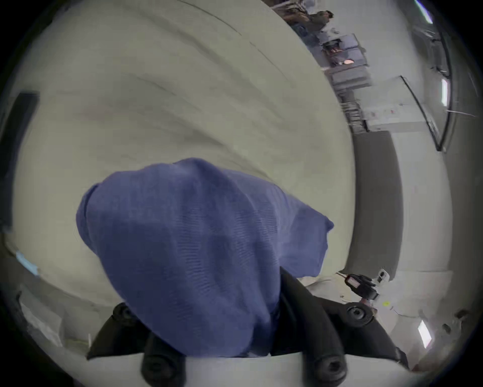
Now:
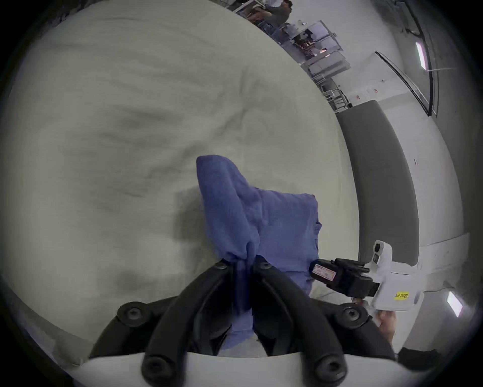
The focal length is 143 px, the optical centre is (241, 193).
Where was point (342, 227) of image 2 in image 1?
[340, 234]
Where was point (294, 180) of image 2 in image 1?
[322, 200]
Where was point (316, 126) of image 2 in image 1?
[338, 154]
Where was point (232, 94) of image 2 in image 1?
[304, 139]
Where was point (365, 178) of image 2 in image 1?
[365, 197]
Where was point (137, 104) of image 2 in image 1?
[268, 147]
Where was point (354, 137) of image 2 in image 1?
[364, 159]
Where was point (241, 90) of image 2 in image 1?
[307, 134]
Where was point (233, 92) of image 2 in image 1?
[304, 138]
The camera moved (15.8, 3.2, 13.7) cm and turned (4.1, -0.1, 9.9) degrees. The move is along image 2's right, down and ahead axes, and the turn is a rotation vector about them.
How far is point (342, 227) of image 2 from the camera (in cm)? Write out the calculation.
Same point in image 1: (340, 234)
Lens distortion: too large to triangulate
Depth by eye ~ 48.7 cm
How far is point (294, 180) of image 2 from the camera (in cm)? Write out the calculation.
Same point in image 1: (322, 200)
Lens distortion: too large to triangulate
Depth by eye ~ 28.2 cm
